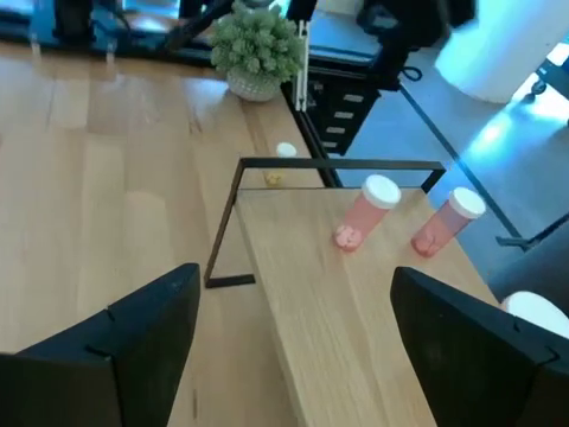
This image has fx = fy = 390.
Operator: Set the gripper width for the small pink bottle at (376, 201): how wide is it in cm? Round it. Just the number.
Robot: 2
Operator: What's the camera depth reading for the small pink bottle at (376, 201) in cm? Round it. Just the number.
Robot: 28
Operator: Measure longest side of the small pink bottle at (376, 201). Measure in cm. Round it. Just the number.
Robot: 7
